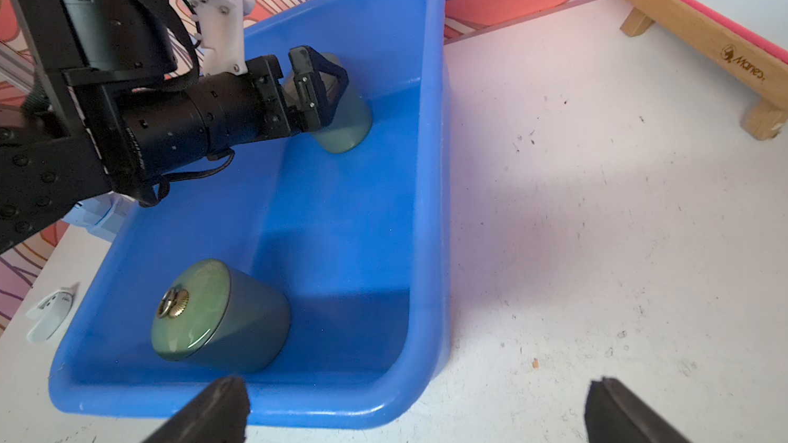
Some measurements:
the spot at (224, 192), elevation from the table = 5.6 cm
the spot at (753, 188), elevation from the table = 0.0 cm
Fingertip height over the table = 19.4 cm
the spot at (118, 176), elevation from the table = 18.9 cm
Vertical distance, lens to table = 29.5 cm
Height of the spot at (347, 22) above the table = 9.8 cm
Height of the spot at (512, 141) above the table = 0.0 cm
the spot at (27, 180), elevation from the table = 22.4 cm
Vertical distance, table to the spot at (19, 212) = 21.7 cm
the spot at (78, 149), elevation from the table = 21.7 cm
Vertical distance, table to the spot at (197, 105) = 17.8 cm
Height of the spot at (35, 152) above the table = 23.0 cm
